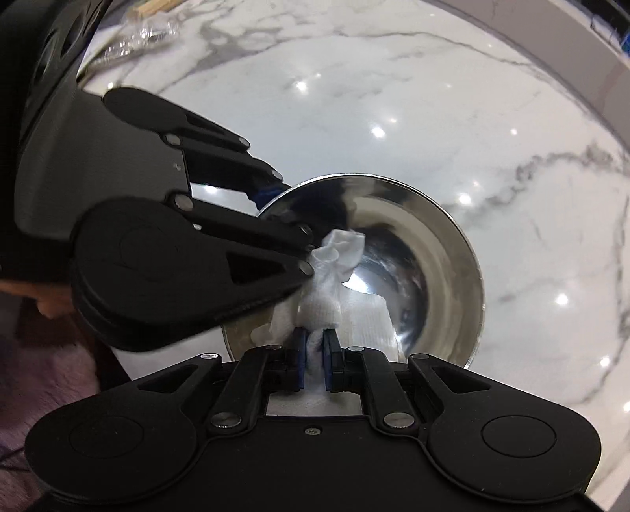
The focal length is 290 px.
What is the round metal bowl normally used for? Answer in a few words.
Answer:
Holding or mixing food
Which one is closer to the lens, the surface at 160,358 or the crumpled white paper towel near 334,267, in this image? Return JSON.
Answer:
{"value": "crumpled white paper towel near 334,267"}
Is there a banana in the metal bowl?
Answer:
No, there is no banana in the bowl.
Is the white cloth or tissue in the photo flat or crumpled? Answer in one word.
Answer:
Crumpled
